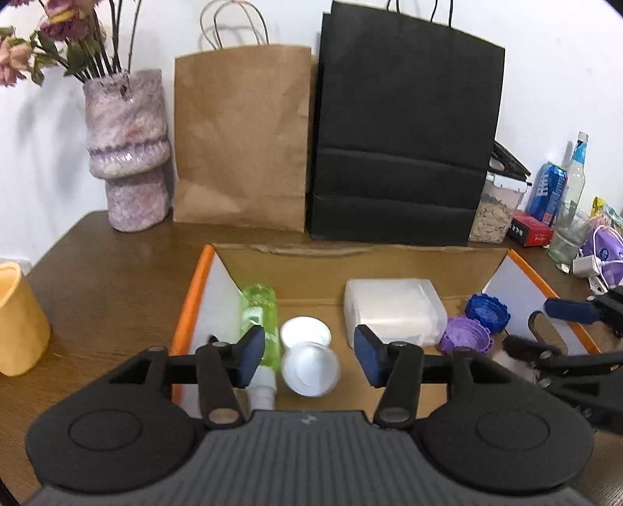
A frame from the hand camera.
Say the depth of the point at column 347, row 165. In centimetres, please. 35.3 centimetres
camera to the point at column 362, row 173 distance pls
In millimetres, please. 358 millimetres
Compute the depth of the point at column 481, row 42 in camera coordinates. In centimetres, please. 25.1 centimetres
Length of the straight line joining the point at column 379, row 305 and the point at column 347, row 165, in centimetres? 19.4 centimetres
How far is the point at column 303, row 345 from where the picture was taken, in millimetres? 226 millimetres
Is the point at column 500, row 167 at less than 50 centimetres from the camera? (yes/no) yes
